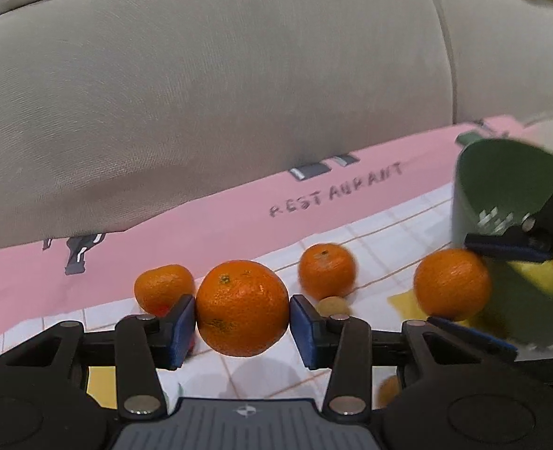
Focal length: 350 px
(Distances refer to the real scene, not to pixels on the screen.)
Q1. Measure the straight-line distance from pixel (400, 260) to pixel (82, 216). Round it.
A1. 0.33 m.

Q2. Less than 0.092 m between the lens and pixel (324, 382)? Return a boolean.
A2. False

Q3. What distance is pixel (400, 260) from the camera at? Round it.
A3. 0.28 m.

Q4. How far does pixel (139, 290) sit from pixel (27, 328)? Round it.
A4. 0.12 m.

Q5. what is distance of pixel (82, 216) to the camera
Round it.
A5. 0.35 m.

Q6. At what distance from the camera does pixel (56, 58) appear? Round it.
A6. 0.29 m.

Q7. Pixel (139, 290) and pixel (212, 98): which is further from the camera?
A7. Pixel (212, 98).

Q8. Estimate the camera's range to pixel (27, 328). Round it.
A8. 0.23 m.

